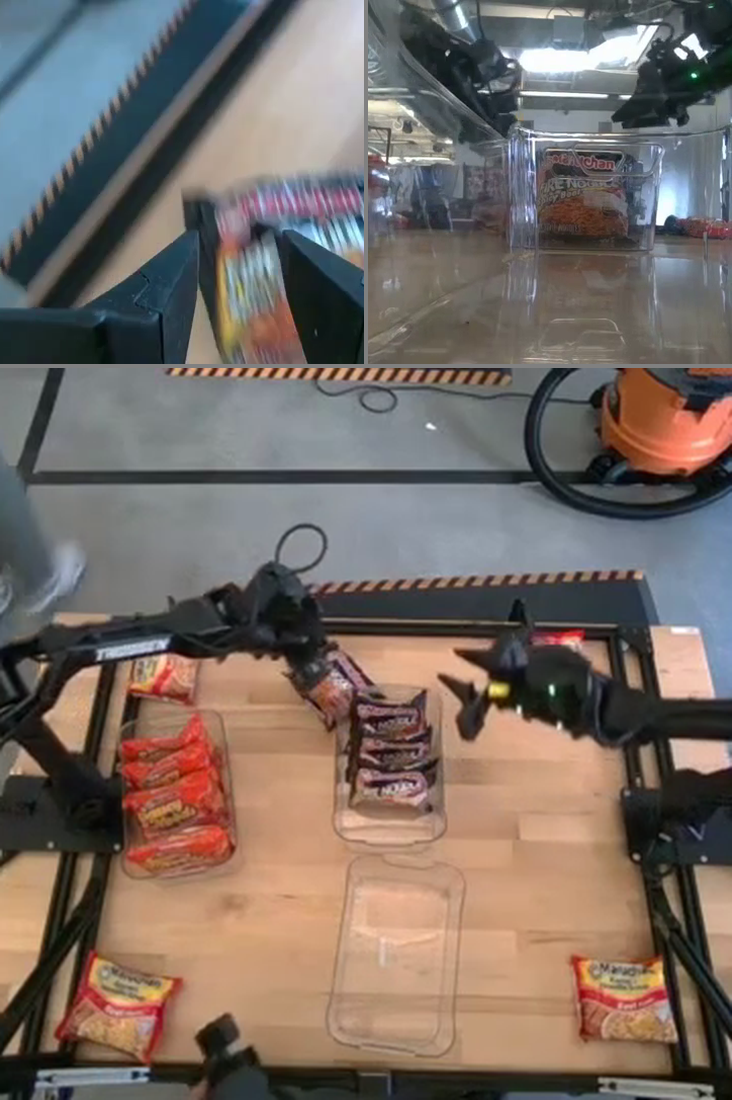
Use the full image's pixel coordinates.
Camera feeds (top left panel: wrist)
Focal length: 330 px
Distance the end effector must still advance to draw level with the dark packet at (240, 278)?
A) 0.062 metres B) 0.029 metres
A

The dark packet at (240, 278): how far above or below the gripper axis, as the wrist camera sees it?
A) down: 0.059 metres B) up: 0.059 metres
A

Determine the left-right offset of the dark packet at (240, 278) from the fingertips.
right: 0.009 metres

